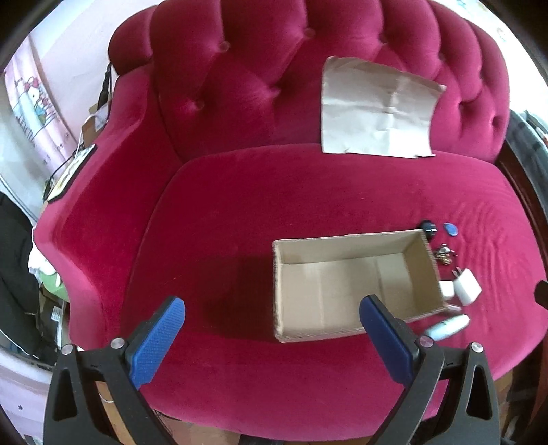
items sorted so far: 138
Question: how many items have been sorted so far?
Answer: 138 items

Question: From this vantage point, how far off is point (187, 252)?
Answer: Roughly 32.9 cm.

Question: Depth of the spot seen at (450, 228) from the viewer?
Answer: Roughly 27.8 cm.

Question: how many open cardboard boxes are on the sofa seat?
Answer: there's one open box on the seat.

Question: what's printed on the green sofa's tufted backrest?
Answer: the sofa is actually a deep pinkish red, not green, and its backrest is plain.

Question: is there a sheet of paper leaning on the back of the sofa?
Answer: yes, there is

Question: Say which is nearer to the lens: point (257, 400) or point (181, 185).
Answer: Point (257, 400).

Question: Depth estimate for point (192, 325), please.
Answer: Roughly 26.4 cm.

